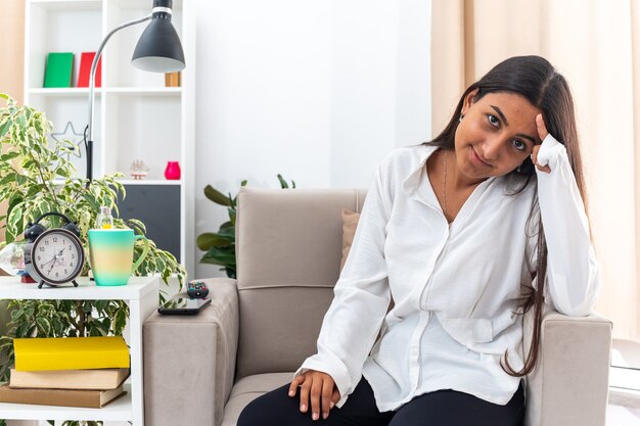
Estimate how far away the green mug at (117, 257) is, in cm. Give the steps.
Endpoints: (88, 254), (146, 254)
Physical span ≈ 13.4 cm
Apparent span = 146 - 88 = 58 px
Focal length ≈ 600 px
Depth = focal length * physical span / apparent span = 600 * 13.4 / 58 = 138.6 cm
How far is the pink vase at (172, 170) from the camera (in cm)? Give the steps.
Endpoints: (172, 161), (172, 180)
Physical span ≈ 9.7 cm
Apparent span = 180 - 161 = 19 px
Depth = focal length * physical span / apparent span = 600 * 9.7 / 19 = 306.3 cm
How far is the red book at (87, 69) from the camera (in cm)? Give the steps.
Endpoints: (87, 51), (87, 87)
Physical span ≈ 18.2 cm
Apparent span = 87 - 51 = 36 px
Depth = focal length * physical span / apparent span = 600 * 18.2 / 36 = 303.3 cm
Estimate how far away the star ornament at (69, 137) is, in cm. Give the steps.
Endpoints: (71, 121), (72, 154)
Physical span ≈ 17.0 cm
Apparent span = sqrt((72 - 71)^2 + (154 - 121)^2) = 33 px
Depth = focal length * physical span / apparent span = 600 * 17.0 / 33 = 309.1 cm
